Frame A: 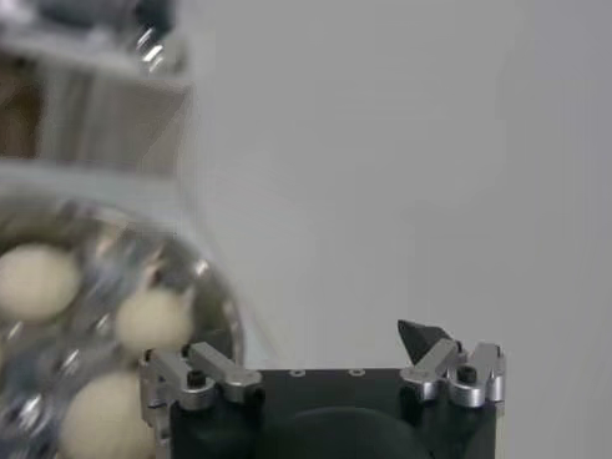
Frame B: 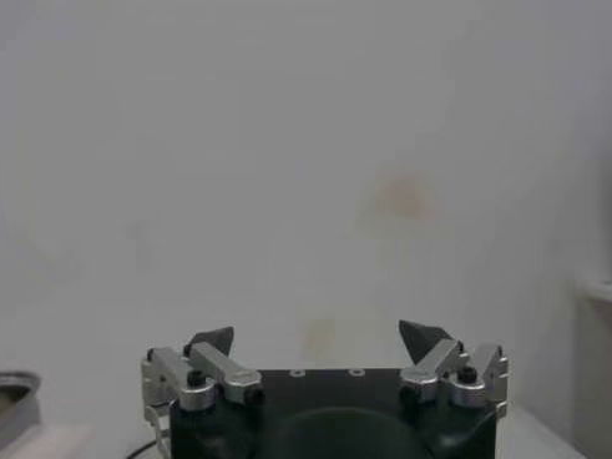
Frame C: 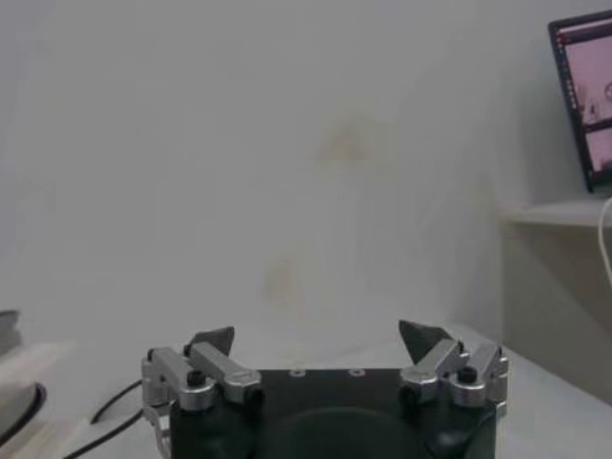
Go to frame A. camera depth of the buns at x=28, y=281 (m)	0.367
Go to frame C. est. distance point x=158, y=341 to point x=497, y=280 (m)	0.568
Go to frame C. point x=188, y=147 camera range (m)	0.607
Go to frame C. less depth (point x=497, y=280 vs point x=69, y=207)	point x=69, y=207
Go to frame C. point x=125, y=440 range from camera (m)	0.529
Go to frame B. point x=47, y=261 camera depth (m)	0.578
